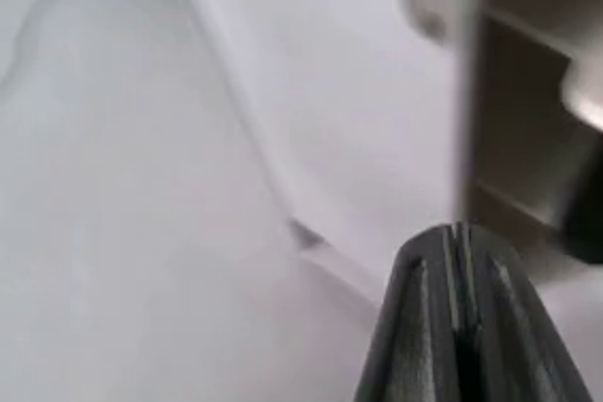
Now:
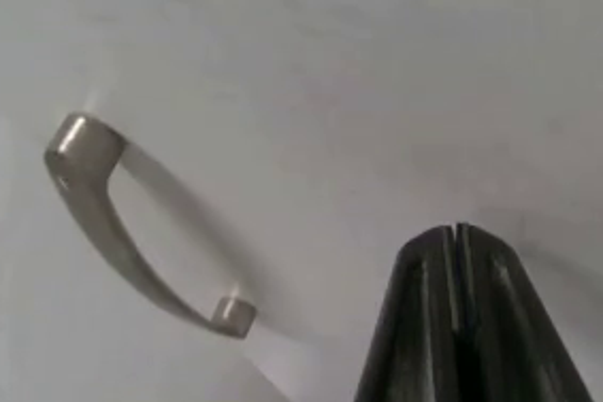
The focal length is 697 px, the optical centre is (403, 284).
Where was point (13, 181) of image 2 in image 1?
[89, 102]
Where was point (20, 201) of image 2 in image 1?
[95, 120]
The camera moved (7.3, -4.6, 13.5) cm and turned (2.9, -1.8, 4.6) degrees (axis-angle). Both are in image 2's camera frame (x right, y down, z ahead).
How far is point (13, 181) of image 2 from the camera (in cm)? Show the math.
In image 1: (89, 102)
Lens distortion: small
Without the rotation = (89, 102) rotated by (-2.9, 1.8, -4.6) degrees = (106, 166)
Shift in x = 106 - 13 = 93 px
Pixels from centre = 106 - 403 = -297 px
Depth = (focal length * move right - pixels from centre * move ahead) / shift = (697 * 7.3 - (-297) * 13.5) / 93 = (5088.1 - (-4009.5)) / 93 = 9097.6 / 93 = 97.8 cm
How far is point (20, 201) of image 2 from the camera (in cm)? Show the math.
In image 1: (95, 120)
Lens distortion: small
Without the rotation = (95, 120) rotated by (-2.9, 1.8, -4.6) degrees = (113, 182)
Shift in x = 113 - 20 = 93 px
Pixels from centre = 113 - 403 = -290 px
Depth = (focal length * move right - pixels from centre * move ahead) / shift = (697 * 7.3 - (-290) * 13.5) / 93 = (5088.1 - (-3915)) / 93 = 9003.1 / 93 = 96.8 cm
